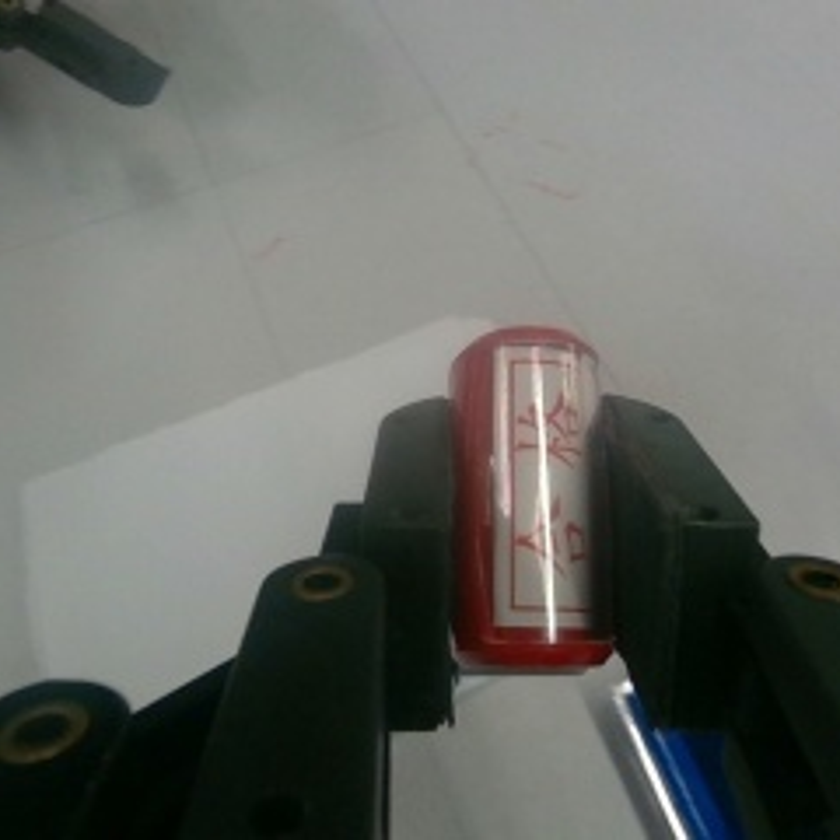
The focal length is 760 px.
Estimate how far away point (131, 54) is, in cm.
24.3
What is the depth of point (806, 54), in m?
0.303
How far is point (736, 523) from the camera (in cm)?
7.5
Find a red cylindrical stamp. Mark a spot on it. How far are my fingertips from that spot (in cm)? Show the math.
Where the fingertips would meet: pixel (516, 477), depth: about 11.2 cm
Red cylindrical stamp: pixel (523, 386), depth: about 9.7 cm
Ahead = object depth - fingertip depth = 9.7 - 11.2 = -1.5 cm
Right of the fingertips: about 0.0 cm
Down from the fingertips: about -1.3 cm
Total distance = sqrt(ahead^2 + right^2 + down^2) = sqrt((-1.5)^2 + 0.0^2 + (-1.3)^2) = 2.0 cm
